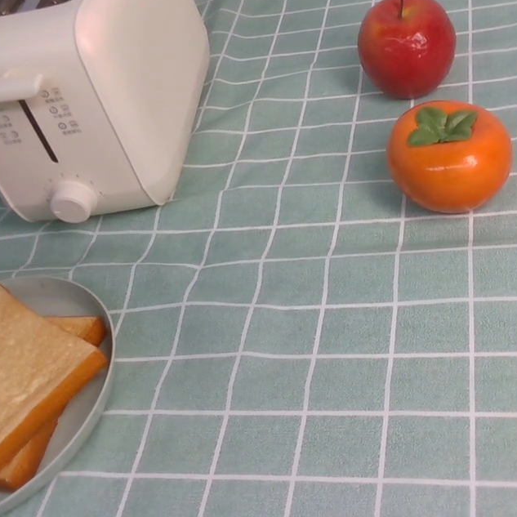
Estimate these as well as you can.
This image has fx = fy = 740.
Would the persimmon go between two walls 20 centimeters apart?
Yes.
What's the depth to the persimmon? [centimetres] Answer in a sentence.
From the viewpoint of this photo, the persimmon is 47.9 centimeters away.
